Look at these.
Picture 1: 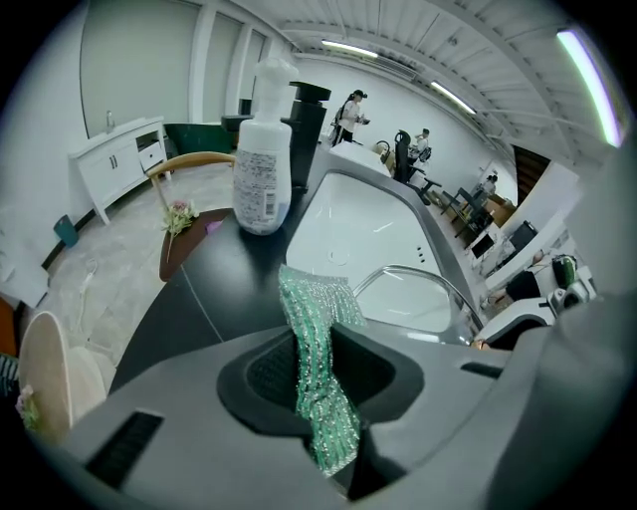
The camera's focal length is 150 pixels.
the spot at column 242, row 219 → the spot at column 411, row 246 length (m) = 0.38
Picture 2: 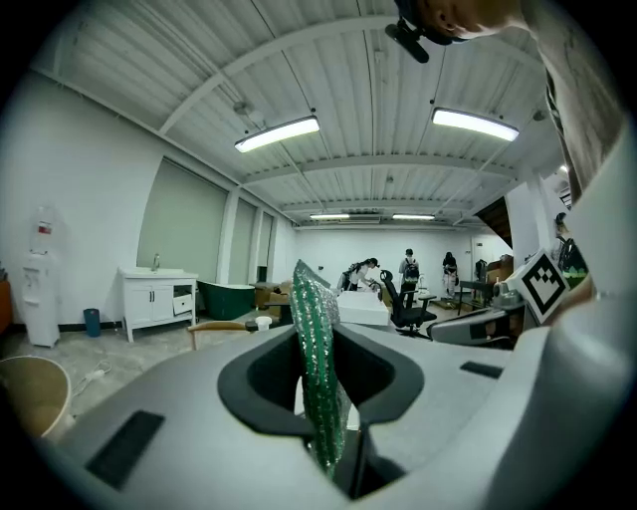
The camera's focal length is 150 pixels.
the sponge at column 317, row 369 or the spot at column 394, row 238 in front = sponge at column 317, row 369
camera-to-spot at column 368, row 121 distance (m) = 1.50
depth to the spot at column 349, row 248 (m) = 4.92
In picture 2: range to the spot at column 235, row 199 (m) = 3.00
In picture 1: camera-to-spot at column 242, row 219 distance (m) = 0.16
